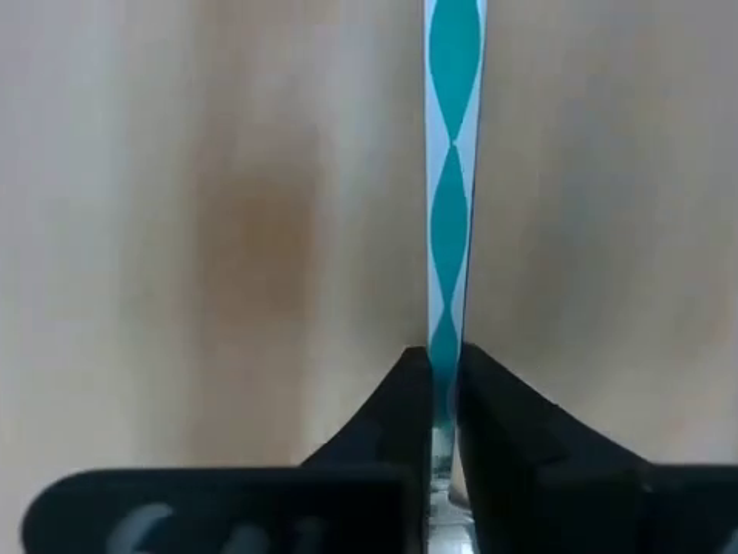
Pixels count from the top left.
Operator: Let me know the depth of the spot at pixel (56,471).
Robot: about 0.132 m
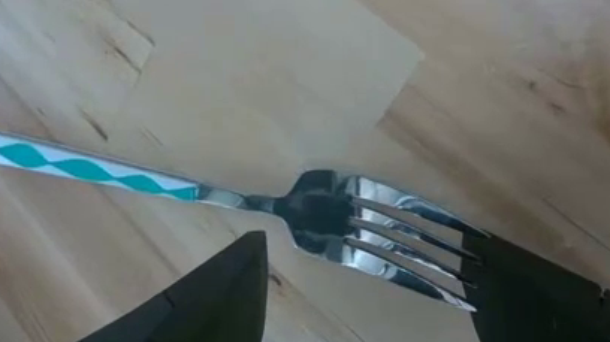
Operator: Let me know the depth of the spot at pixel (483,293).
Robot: about 0.094 m
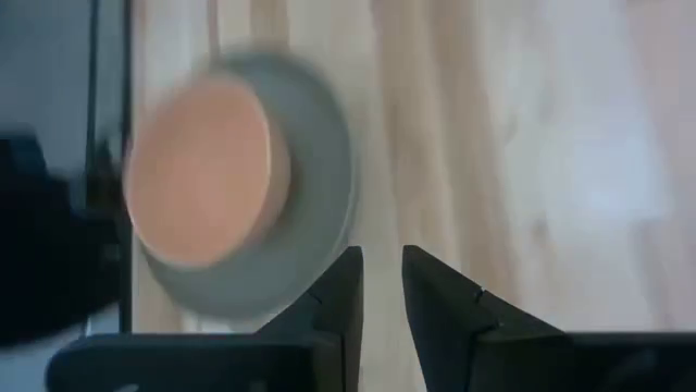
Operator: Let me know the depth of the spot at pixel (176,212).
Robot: about 0.310 m
